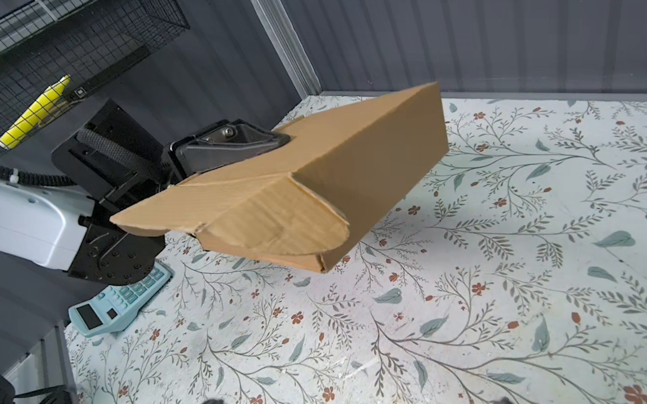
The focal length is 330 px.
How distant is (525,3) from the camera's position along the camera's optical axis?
17.66 inches

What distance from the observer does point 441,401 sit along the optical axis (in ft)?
0.88

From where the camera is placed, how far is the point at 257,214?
0.14 metres

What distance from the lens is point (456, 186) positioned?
43.1cm

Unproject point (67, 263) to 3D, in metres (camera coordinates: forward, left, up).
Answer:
(0.329, 0.233, -0.054)

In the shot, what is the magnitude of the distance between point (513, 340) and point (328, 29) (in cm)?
69.3

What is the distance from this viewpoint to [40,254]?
1.047 feet

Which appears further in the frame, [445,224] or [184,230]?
[445,224]

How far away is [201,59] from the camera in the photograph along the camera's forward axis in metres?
0.77

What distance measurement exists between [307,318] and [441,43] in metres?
0.49

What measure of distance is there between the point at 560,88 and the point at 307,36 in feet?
1.84

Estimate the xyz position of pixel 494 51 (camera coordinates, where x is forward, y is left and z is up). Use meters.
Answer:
(0.521, -0.274, 0.223)

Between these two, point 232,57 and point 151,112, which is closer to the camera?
point 151,112

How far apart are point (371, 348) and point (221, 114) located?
64.8 cm

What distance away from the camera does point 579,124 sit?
40.0 cm

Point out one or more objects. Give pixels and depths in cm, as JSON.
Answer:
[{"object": "light-blue calculator", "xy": [121, 306], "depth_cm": 57.9}, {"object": "paper box", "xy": [362, 160], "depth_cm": 18.7}]

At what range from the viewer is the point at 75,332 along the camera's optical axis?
64.0cm

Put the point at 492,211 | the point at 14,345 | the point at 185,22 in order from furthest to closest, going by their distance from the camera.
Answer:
the point at 14,345
the point at 185,22
the point at 492,211
